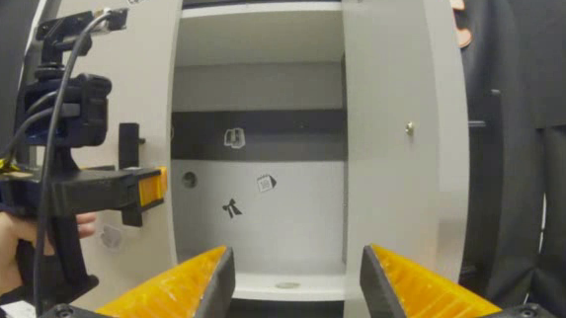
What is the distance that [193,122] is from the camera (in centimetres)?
69.2

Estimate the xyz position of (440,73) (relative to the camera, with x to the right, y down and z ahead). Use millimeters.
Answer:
(70, -42, 123)

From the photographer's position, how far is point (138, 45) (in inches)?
15.23

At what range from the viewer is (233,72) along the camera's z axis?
66.6 centimetres

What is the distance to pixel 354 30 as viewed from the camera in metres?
0.301

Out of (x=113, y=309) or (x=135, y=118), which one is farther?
(x=135, y=118)

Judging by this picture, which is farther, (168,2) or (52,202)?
(168,2)

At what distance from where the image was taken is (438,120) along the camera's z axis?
0.409 ft

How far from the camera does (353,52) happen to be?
0.319 meters

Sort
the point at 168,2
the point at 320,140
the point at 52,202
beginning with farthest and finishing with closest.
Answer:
the point at 320,140 > the point at 168,2 > the point at 52,202

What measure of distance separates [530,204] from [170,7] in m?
1.161

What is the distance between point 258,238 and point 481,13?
3.594ft

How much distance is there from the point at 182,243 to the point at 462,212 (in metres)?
0.700

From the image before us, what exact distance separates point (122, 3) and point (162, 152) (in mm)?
277

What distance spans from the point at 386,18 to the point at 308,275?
0.516m

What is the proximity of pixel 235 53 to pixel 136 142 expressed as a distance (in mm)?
310

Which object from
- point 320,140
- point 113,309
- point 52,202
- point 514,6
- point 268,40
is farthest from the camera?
point 514,6

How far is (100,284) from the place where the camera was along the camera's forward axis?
0.410 meters

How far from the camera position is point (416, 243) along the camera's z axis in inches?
5.96

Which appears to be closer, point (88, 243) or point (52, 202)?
point (52, 202)

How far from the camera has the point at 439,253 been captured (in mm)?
125

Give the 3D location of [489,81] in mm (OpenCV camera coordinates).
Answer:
(672, -270, 839)

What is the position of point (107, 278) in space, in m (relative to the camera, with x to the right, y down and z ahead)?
(-0.273, 0.217, 0.407)
